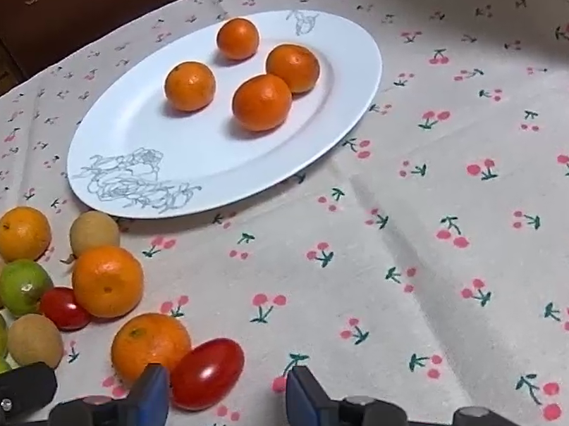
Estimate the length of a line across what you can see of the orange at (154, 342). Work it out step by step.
Real span ~ 3.2 cm
Endpoints: (111, 359), (187, 330)
Apparent span = sqrt((187 - 111)**2 + (359 - 330)**2) = 81 px
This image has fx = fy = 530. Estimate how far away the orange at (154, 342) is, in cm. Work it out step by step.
Distance = focal length * real span / apparent span = 530 * 3.2 / 81 = 20.9 cm
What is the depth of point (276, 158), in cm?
25.8
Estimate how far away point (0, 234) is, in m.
0.285
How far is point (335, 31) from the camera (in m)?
0.312
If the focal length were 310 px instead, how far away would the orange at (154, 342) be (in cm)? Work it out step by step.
Distance = focal length * real span / apparent span = 310 * 3.2 / 81 = 12.2 cm
